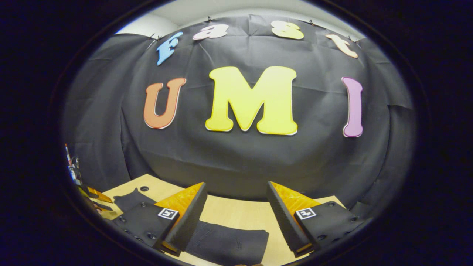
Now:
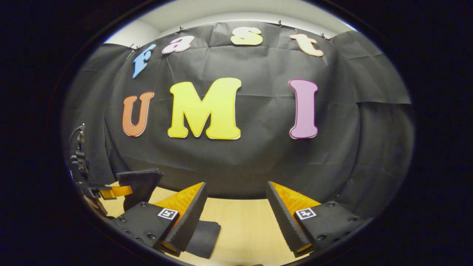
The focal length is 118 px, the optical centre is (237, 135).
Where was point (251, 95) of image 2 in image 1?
[307, 88]
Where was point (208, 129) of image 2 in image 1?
[259, 122]
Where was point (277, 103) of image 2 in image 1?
[332, 99]
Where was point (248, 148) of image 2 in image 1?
[304, 146]
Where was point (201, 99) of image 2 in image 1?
[251, 86]
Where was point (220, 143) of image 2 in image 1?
[272, 138]
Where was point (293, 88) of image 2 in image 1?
[346, 85]
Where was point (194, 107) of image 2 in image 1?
[242, 95]
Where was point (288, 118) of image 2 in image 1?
[342, 115]
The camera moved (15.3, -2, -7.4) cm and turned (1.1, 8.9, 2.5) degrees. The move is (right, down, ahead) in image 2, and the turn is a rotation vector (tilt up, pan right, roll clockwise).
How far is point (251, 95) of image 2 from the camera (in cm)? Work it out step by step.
Match in image 1: (307, 88)
Lens distortion: too large to triangulate
Estimated depth ≈ 52.2 cm
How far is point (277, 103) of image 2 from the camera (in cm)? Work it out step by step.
Match in image 1: (332, 99)
Lens distortion: too large to triangulate
Estimated depth ≈ 50.5 cm
